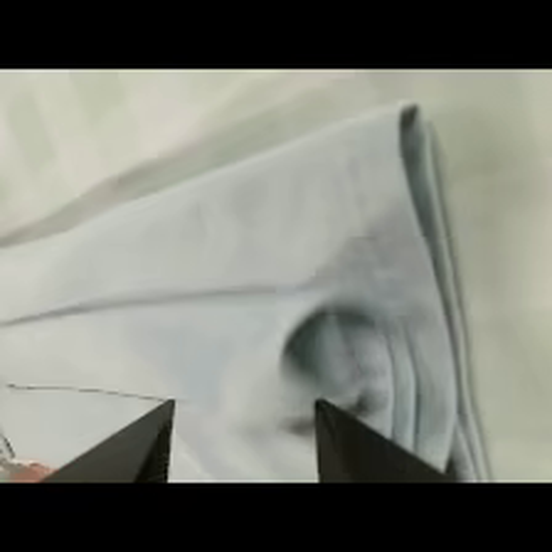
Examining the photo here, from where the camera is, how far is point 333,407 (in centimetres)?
18.8

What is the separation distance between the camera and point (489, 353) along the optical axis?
182 millimetres

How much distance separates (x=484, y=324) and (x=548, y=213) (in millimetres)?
40

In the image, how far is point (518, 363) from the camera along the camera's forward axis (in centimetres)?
17.6

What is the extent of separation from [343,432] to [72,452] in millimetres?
299

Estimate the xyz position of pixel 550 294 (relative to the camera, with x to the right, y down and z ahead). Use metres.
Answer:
(0.089, -0.004, 0.163)

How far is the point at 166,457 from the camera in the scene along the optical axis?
180 mm

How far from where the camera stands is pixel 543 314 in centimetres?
16.6

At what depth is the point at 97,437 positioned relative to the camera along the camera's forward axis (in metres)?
0.376

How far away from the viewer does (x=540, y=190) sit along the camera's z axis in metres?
0.154

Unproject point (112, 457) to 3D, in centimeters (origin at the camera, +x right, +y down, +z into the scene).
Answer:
(-3.2, 3.8, 14.3)

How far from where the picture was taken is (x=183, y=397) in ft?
0.974

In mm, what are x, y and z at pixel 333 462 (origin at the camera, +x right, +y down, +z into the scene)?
(28, 47, 170)

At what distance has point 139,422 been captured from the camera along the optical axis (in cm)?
17.1

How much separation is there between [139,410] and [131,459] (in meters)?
0.188

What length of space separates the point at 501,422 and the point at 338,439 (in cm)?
6.2

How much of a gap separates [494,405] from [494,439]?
0.013 metres

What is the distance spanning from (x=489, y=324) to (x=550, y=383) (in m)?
0.024
